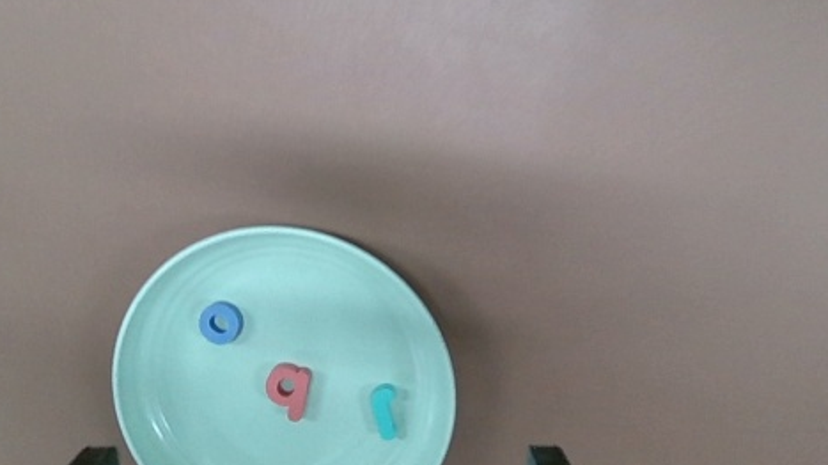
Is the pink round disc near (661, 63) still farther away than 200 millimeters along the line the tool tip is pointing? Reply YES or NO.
I'd need a view that shows the pink round disc, and this one doesn't.

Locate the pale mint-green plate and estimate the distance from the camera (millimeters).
(171, 433), 419 millimeters

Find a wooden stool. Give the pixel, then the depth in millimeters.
I can't tell, because I don't see any wooden stool.

